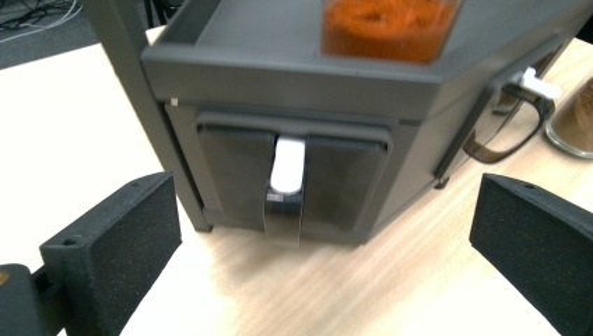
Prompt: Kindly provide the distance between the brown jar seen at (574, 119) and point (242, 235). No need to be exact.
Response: About 31 cm.

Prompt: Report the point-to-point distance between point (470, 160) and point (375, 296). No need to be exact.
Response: About 15 cm.

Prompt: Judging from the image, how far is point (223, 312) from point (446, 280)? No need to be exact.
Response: About 14 cm.

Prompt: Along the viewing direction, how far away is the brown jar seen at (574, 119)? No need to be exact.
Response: About 27 cm.

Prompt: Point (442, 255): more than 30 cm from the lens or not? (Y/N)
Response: N.

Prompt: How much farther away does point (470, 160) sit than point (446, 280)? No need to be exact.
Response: About 7 cm.

